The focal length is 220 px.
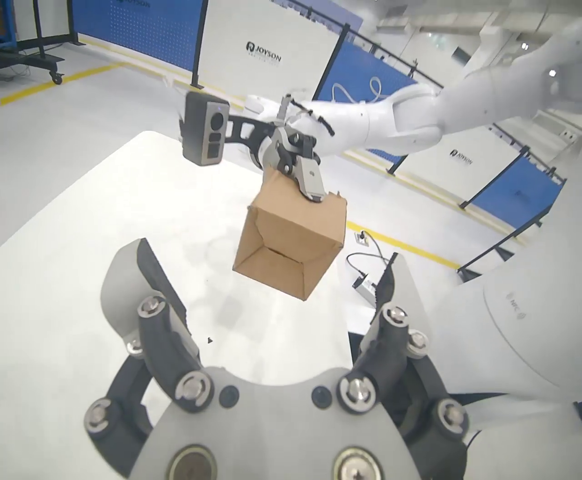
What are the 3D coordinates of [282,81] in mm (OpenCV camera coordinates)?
(54, -1924, 2503)

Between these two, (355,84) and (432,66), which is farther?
(432,66)

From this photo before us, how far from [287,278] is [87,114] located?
2.158 metres

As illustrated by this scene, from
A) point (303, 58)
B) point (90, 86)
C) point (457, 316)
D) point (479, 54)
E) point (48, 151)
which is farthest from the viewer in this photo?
point (479, 54)

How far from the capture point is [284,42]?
2235 millimetres

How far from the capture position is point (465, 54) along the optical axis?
149.55 inches

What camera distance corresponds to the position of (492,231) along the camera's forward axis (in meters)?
3.009

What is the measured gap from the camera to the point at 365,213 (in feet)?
6.820

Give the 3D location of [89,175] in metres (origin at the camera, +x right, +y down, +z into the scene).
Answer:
(-0.384, -0.139, 0.423)

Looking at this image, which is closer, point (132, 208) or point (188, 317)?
point (188, 317)

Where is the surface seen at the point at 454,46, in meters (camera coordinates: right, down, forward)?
(3.418, -3.836, 3.789)

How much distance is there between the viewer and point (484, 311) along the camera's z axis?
1.047 ft

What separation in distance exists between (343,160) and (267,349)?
286.5 cm

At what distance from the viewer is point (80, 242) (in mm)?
336

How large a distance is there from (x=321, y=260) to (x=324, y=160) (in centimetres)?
263.7

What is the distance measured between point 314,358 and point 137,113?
7.419 feet

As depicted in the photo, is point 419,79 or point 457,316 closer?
point 457,316

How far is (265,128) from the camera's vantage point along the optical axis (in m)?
0.281

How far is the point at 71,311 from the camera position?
27.5 centimetres

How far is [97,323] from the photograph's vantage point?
0.279 meters

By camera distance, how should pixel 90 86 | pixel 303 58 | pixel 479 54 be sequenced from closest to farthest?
1. pixel 90 86
2. pixel 303 58
3. pixel 479 54

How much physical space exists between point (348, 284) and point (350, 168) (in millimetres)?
1811

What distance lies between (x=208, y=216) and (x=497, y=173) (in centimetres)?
421.0
